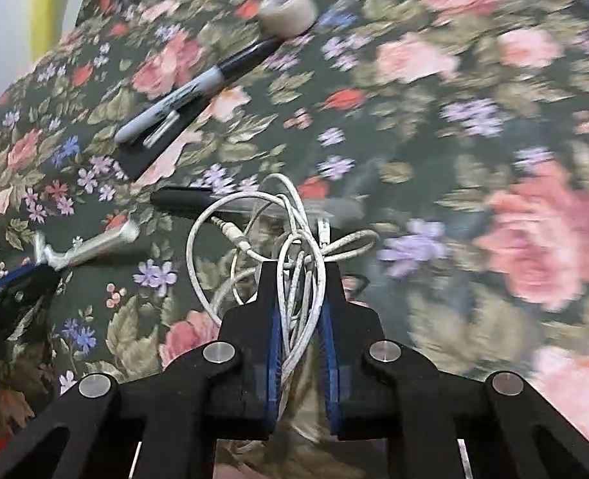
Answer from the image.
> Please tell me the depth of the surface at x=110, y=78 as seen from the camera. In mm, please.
296 mm or so.
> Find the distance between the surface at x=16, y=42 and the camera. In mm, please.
Depth: 730 mm.
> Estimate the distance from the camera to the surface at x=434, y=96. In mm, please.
Close to 187 mm.
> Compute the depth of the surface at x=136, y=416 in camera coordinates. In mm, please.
Estimated at 67 mm.
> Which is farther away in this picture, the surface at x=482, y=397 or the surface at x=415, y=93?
That would be the surface at x=415, y=93.
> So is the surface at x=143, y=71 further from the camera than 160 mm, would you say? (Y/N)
Y
